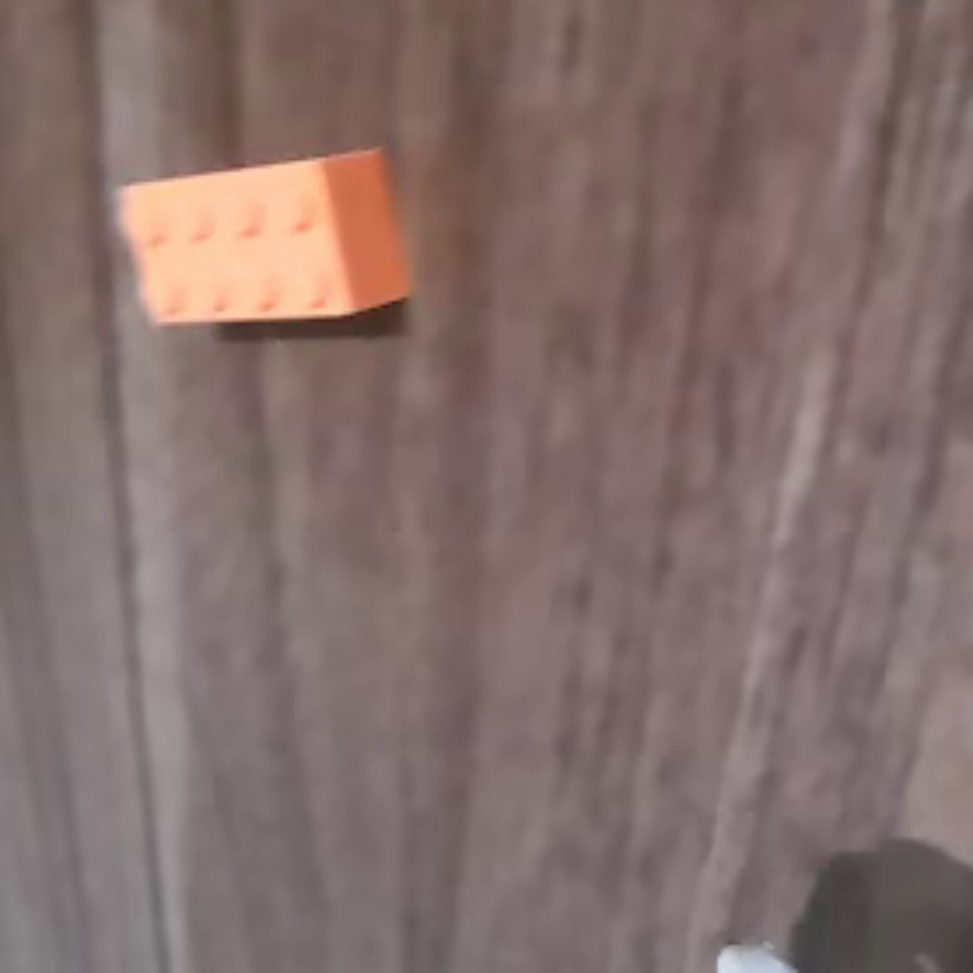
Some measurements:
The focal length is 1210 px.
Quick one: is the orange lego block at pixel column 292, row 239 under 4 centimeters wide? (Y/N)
Y
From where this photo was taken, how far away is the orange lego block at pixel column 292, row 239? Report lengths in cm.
13.8 centimeters
